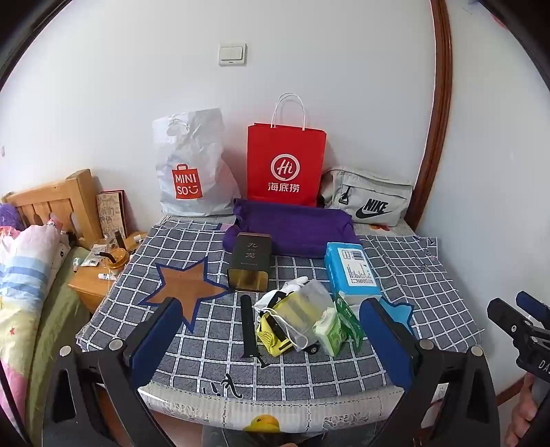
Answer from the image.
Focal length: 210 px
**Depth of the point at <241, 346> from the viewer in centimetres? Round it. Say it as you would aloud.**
thirty-two centimetres

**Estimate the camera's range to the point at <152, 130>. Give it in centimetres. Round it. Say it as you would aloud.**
sixty-one centimetres

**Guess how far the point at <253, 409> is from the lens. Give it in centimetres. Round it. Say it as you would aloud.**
twenty-three centimetres

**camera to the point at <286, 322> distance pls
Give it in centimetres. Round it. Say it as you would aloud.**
thirty centimetres

